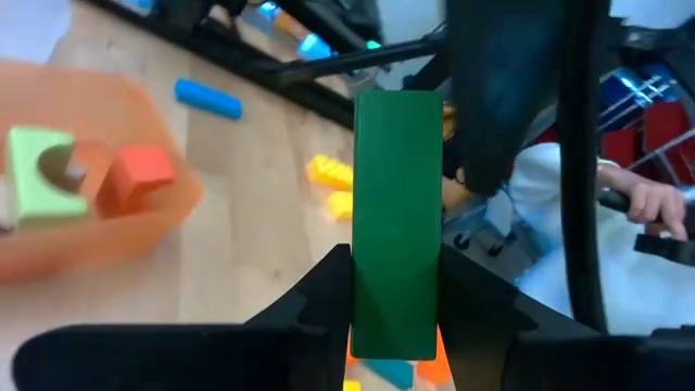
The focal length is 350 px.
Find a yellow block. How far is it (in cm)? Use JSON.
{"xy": [329, 173], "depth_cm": 47.9}
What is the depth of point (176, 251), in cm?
29.0
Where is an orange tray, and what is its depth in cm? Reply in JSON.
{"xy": [88, 103], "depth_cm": 25.2}
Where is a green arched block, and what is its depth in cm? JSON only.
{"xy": [47, 206], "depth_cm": 18.8}
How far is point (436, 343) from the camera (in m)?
0.093
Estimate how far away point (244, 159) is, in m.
0.412
